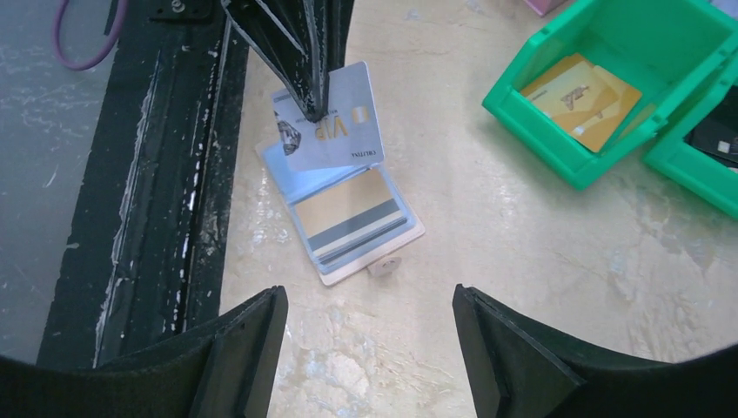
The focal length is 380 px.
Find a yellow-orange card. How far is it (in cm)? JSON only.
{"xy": [577, 95], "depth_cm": 37.7}
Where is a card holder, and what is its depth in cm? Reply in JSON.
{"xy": [354, 219], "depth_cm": 33.9}
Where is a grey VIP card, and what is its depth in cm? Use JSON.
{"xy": [334, 143], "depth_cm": 22.7}
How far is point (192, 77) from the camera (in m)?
0.40
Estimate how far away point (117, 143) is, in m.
0.38
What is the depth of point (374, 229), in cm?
33.5
